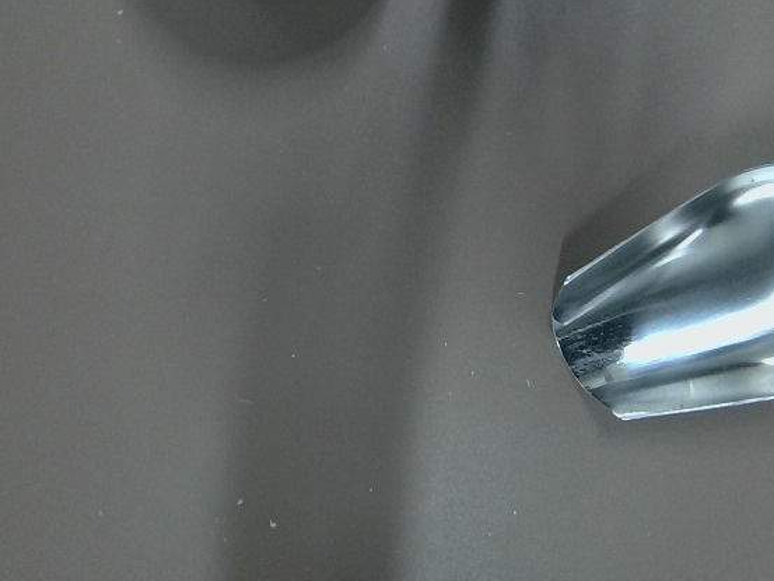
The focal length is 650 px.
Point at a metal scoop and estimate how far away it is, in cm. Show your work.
Location: (753, 294)
Endpoints: (710, 189), (746, 402)
Size in pixels = sqrt((746 - 710)^2 + (402 - 189)^2) = 216 px
Physical size ≈ 9.6 cm
Distance from the camera = focal length * physical size / size in pixels = 650 * 9.6 / 216 = 28.9 cm
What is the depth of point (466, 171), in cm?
31.2
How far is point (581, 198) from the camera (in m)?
0.31
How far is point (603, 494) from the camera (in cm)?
31.2
